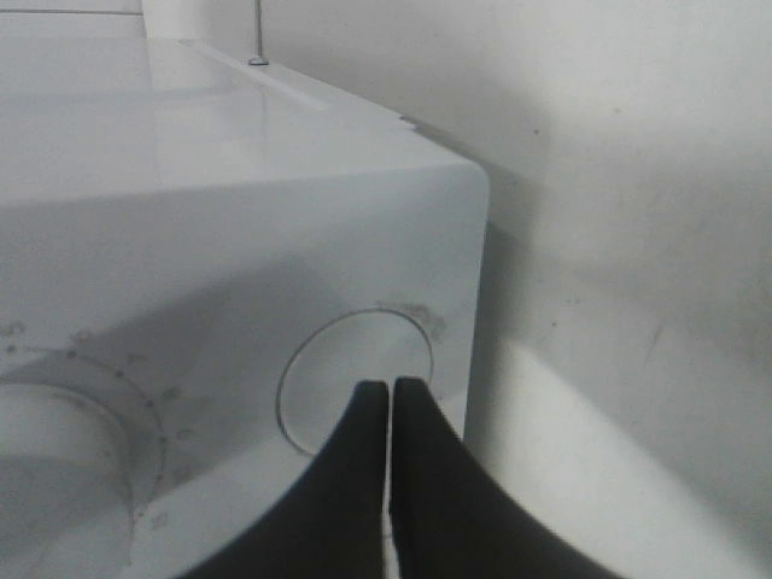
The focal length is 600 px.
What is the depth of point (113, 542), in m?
0.103
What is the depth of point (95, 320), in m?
0.105
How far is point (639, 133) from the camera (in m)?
0.110
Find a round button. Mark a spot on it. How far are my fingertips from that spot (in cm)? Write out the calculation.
Where the fingertips would meet: pixel (386, 421), depth ~ 12.0 cm
Round button: pixel (320, 391), depth ~ 13.0 cm
Ahead = object depth - fingertip depth = 13.0 - 12.0 = 1.0 cm
Right of the fingertips ~ -1.4 cm
Down from the fingertips ~ -0.4 cm
Total distance = sqrt(ahead**2 + right**2 + down**2) = sqrt(1.0**2 + (-1.4)**2 + (-0.4)**2) = 1.8 cm
